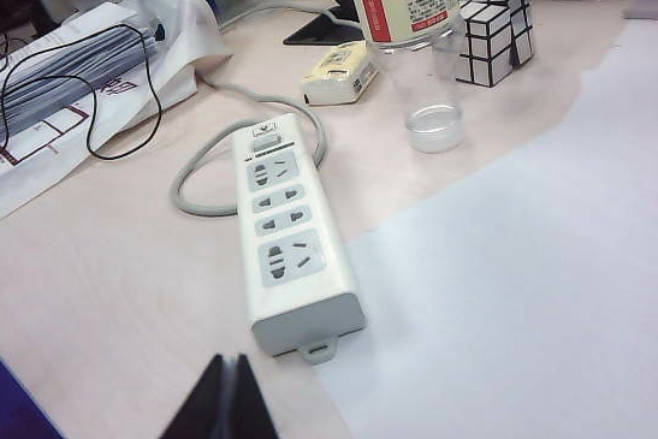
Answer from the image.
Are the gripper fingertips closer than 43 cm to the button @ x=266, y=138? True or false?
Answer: true
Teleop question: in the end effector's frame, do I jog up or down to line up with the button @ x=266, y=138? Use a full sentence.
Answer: To aim directly at the button @ x=266, y=138, the end effector must shift, in its own frame, down.
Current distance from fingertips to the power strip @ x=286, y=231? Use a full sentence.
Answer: The distance separating the power strip @ x=286, y=231 from the fingertips is 21.7 cm.
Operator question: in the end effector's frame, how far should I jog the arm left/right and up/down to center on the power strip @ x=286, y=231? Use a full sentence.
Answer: In the tool frame, pointing the fingers straight at the power strip @ x=286, y=231 calls for a shift of 0.9 cm right and 12.2 cm down.
